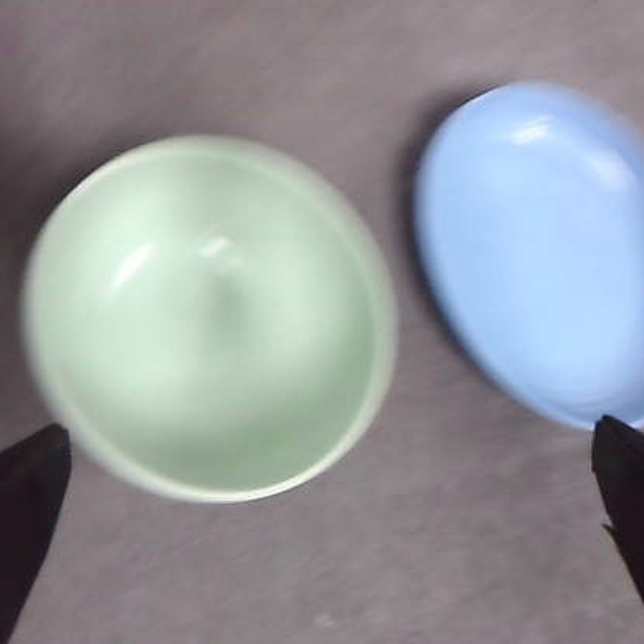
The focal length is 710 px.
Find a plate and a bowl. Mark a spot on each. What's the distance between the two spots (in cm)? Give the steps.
Plate: at (565, 251), depth ≈ 41.8 cm
Bowl: at (211, 318), depth ≈ 31.9 cm
Offset in the image plane ≈ 19.4 cm
Depth offset = 41.8 − 31.9 = 9.9 cm
Total distance = √(offset in the image plane² + depth offset²) = √(19.4² + 9.9²) = 21.8 cm
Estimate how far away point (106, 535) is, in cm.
27.3
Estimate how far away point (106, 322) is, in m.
0.29
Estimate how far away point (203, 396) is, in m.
0.30
